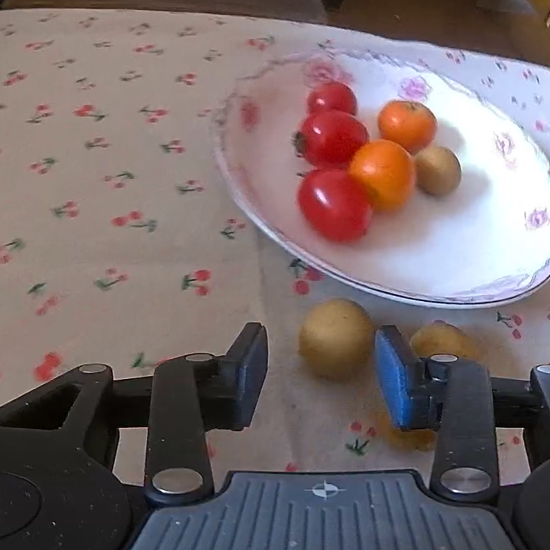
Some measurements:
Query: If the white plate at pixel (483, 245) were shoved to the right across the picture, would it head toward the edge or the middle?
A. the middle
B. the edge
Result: B.
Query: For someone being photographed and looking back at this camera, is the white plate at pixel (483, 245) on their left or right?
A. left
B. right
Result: A.
